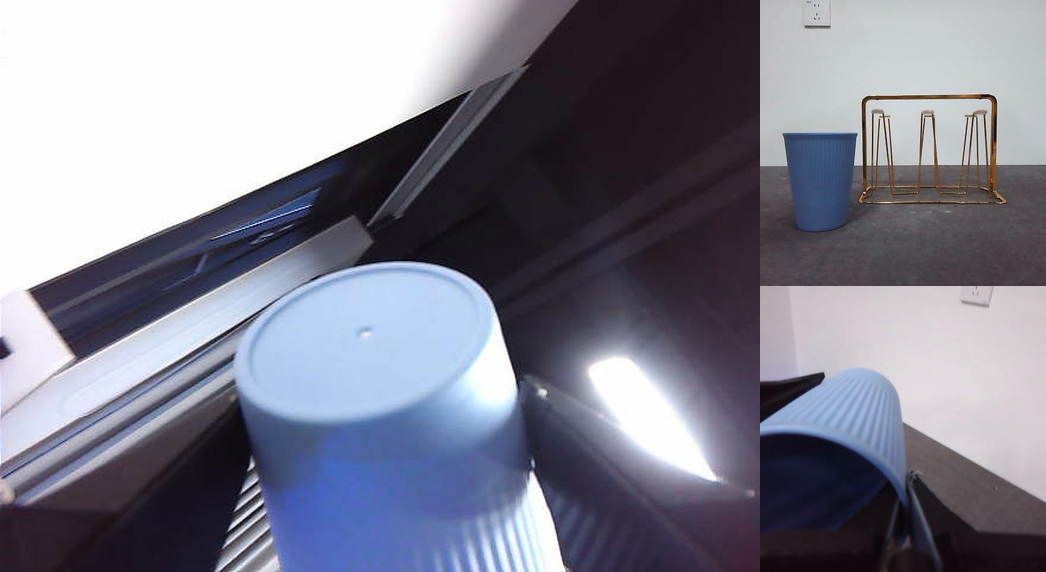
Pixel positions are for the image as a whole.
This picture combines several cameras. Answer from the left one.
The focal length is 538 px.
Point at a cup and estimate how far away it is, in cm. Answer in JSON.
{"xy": [380, 393], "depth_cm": 9.5}
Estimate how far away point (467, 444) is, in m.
0.097
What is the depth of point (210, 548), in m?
0.102
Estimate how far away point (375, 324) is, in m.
0.111
